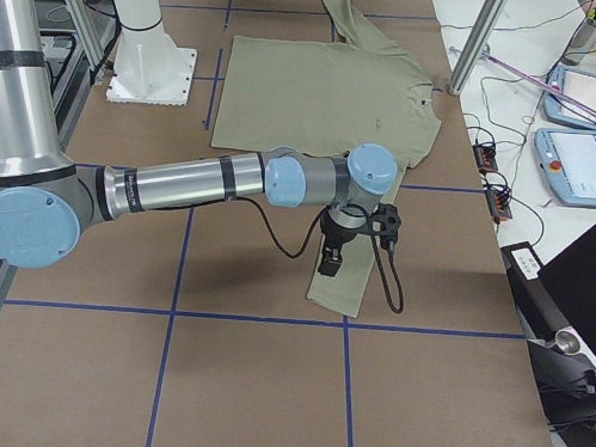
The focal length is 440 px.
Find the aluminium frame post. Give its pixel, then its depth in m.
(455, 79), 1.383 m
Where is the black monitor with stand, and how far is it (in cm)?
(579, 314), 92.6 cm
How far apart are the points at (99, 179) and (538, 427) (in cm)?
97.7
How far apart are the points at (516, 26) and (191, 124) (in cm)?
145.1
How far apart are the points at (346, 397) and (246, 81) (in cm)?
99.2
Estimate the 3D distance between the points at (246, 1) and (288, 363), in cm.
138.1
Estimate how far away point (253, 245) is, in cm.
112.3
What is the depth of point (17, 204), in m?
0.56
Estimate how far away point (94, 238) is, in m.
1.13
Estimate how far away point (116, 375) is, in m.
0.94
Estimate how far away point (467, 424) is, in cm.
89.1
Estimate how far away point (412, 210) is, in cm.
118.5
